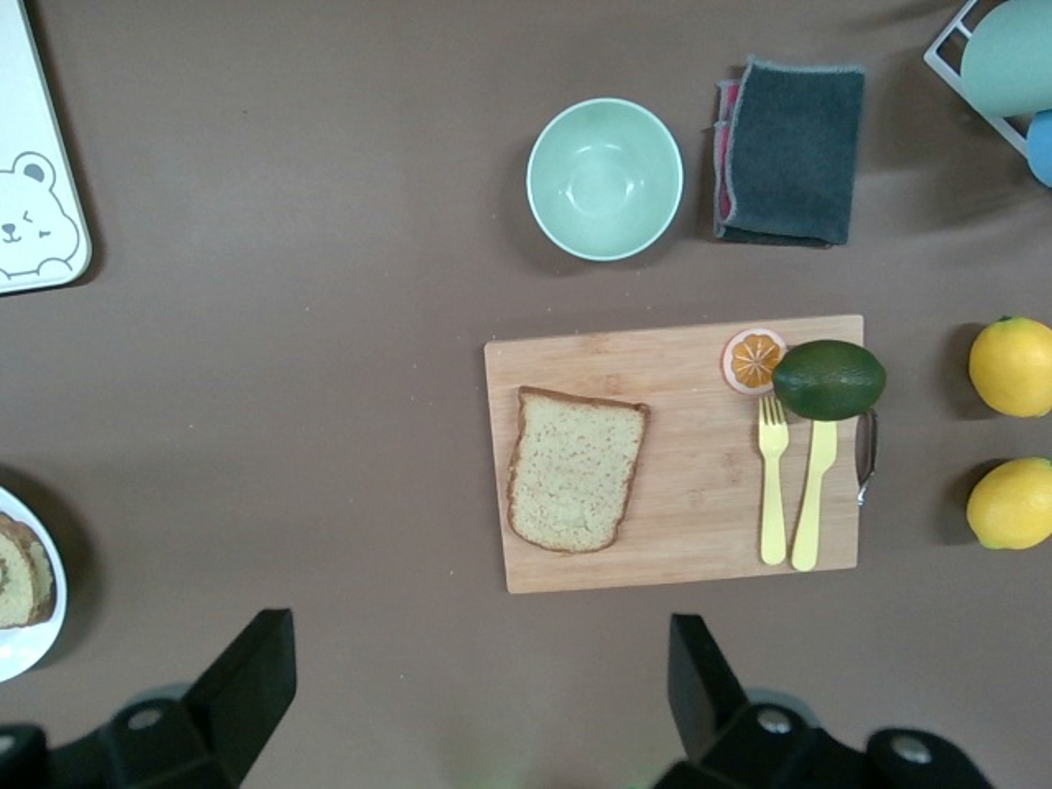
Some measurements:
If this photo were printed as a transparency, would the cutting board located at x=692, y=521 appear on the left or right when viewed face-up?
right
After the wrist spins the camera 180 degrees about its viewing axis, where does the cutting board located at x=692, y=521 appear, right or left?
left
